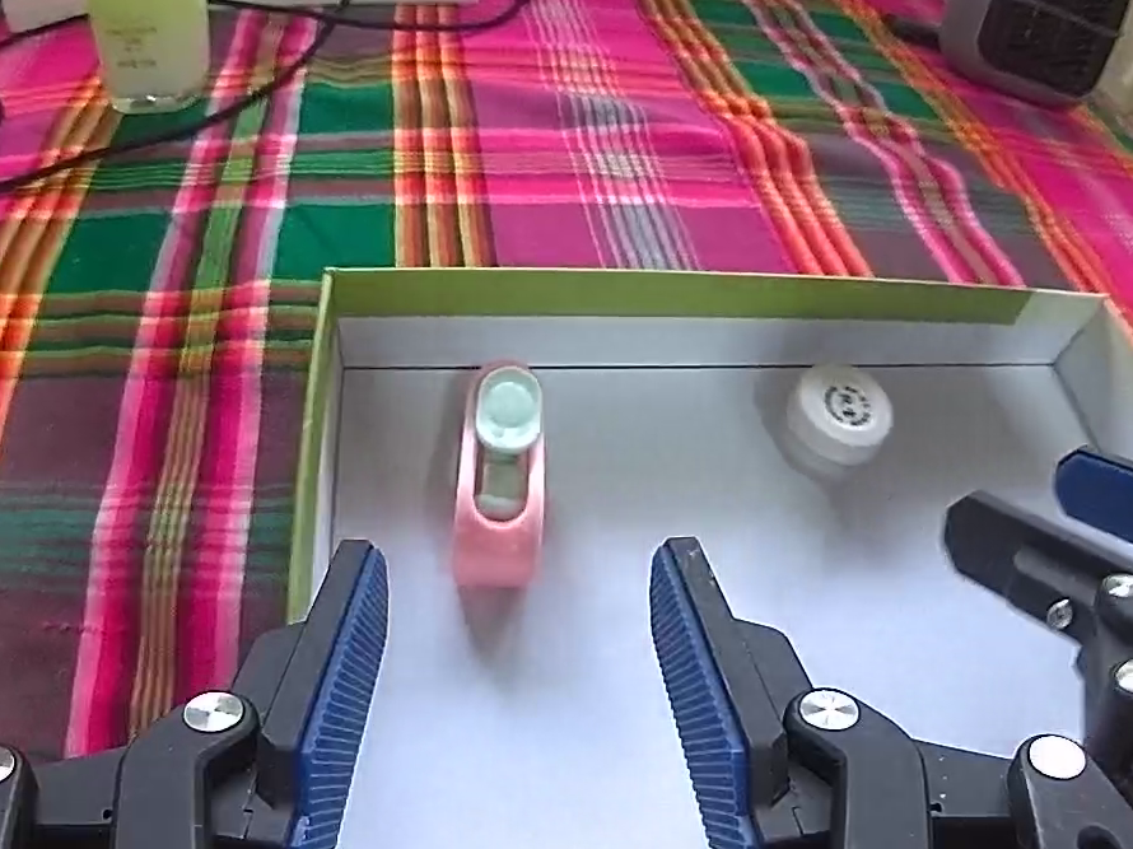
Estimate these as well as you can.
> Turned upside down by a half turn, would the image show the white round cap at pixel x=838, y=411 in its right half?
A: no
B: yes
A: no
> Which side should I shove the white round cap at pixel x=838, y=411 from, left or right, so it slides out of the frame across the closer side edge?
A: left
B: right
A: left
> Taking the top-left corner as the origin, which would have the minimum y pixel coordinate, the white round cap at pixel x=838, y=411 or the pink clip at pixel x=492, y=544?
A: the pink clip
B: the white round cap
B: the white round cap
